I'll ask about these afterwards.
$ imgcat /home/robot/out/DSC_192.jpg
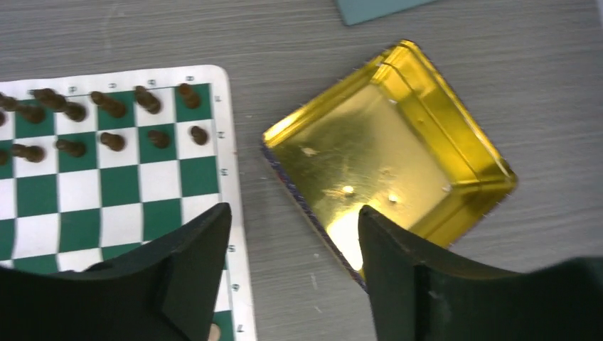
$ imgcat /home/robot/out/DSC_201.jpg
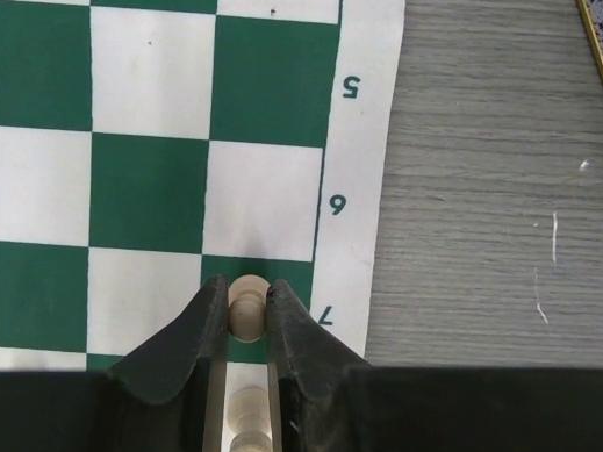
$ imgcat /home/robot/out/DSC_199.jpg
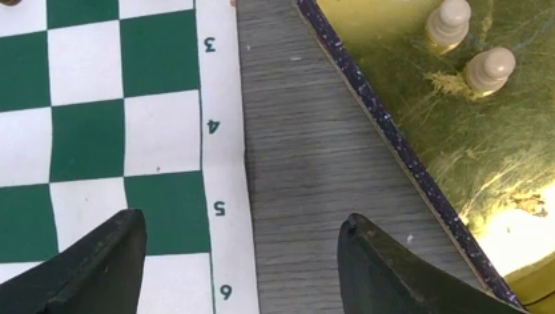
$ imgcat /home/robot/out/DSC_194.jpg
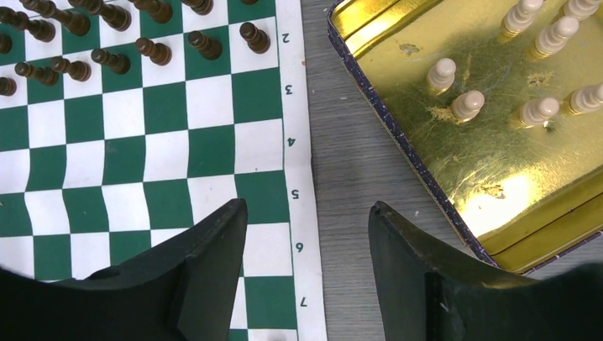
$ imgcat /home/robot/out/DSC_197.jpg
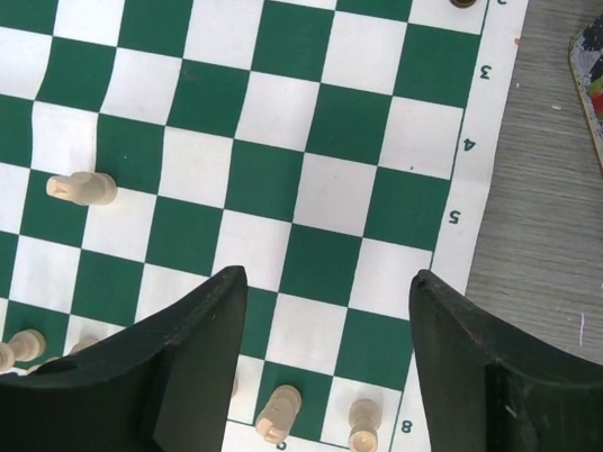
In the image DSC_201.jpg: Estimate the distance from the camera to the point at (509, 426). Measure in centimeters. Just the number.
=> 3.3
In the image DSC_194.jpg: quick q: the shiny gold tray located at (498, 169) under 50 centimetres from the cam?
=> yes
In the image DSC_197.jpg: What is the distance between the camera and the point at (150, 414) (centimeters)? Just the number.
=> 7.5
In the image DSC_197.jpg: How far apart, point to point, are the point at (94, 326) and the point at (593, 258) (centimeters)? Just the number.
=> 26.3
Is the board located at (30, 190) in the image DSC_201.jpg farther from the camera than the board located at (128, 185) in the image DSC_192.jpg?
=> no
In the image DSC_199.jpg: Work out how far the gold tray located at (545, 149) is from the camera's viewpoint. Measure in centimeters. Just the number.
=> 23.1
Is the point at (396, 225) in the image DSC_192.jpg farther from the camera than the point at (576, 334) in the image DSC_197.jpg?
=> no
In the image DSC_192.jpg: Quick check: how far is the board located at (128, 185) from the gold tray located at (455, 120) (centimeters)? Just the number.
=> 31.4
